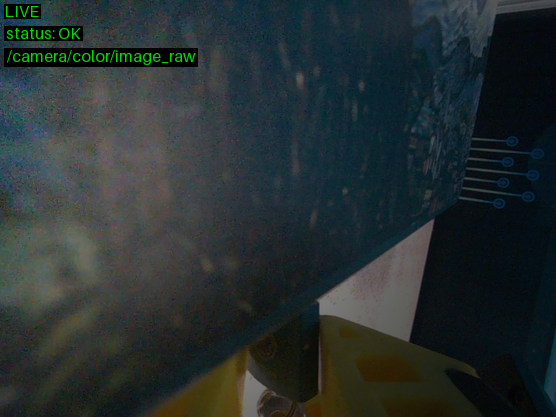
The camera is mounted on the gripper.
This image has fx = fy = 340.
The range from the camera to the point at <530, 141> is 0.571 m.
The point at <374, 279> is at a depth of 0.325 m.
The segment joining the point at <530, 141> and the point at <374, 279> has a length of 0.456 m.
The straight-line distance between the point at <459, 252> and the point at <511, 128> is 0.234 m.
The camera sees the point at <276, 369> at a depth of 0.086 m.
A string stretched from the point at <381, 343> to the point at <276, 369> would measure 0.030 m.
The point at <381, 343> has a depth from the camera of 0.072 m.
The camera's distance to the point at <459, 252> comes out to 0.611 m.
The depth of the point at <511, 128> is 0.587 m.
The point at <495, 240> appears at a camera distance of 0.583 m.
